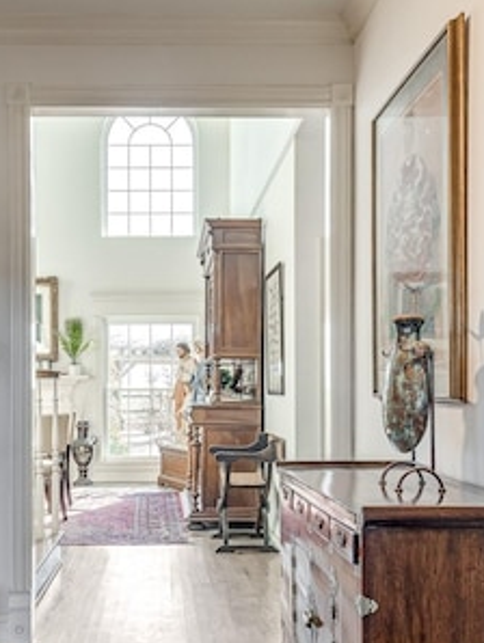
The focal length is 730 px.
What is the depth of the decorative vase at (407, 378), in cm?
178.4
